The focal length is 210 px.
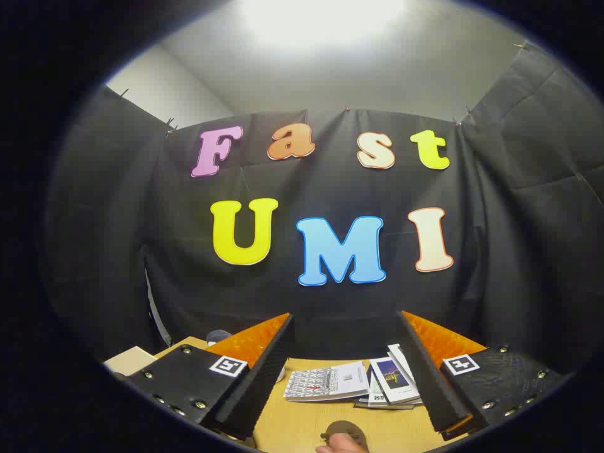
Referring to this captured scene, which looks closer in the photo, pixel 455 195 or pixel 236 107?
pixel 455 195

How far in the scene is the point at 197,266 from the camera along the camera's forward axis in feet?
3.021

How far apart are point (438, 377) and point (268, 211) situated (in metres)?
0.909

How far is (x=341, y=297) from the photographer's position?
0.776 m

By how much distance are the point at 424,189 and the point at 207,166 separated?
1.139 m

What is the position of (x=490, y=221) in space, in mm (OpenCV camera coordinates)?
(763, -34, 588)

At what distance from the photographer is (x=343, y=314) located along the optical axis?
0.759m

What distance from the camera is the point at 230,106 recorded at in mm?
1887

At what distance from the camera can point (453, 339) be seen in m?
0.077

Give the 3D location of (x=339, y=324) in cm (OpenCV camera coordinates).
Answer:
(13.6, 46.5, 75.1)

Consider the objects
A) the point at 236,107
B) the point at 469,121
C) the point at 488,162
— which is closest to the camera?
the point at 488,162

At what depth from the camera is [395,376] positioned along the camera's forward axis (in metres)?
0.374

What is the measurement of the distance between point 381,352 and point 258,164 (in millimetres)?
1166

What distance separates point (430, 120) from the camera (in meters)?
0.872

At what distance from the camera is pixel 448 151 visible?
0.790 meters

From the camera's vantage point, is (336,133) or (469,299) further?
(336,133)

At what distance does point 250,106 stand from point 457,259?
2.417m

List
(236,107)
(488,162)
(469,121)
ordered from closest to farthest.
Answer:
1. (488,162)
2. (469,121)
3. (236,107)

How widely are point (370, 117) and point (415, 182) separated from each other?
51.3 cm

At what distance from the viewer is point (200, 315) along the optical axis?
0.865 metres

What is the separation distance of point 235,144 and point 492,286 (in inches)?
58.53

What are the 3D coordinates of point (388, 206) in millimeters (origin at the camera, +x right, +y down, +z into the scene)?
(367, -105, 827)

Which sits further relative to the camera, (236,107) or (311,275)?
(236,107)
